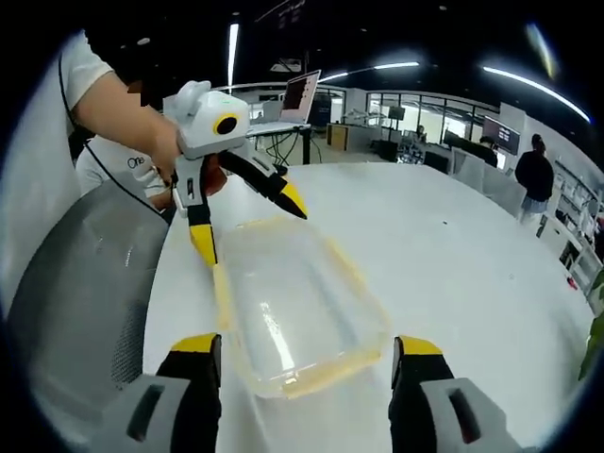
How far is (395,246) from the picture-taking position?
1.023 ft

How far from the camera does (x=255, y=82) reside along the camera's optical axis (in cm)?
441.9

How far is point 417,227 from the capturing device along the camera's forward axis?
364mm

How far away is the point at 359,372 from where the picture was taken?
15.4 cm

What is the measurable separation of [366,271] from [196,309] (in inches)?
9.02

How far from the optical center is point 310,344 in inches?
7.03

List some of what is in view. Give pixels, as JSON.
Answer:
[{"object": "grey chair", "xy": [90, 283]}]

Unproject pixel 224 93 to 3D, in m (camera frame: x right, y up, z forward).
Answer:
(-0.082, 0.154, 0.153)

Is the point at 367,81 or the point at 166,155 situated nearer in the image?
the point at 166,155

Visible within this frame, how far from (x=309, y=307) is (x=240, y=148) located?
0.209 metres

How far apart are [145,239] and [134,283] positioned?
103 millimetres

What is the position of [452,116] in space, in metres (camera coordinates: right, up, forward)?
(4.167, 3.494, 3.522)

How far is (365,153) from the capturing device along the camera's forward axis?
15.319ft

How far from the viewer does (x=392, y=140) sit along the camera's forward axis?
4.482m

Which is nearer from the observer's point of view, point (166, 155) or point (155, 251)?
point (166, 155)

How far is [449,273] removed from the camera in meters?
0.257

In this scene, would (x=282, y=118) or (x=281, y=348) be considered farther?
(x=282, y=118)

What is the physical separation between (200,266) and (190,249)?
0.181 ft
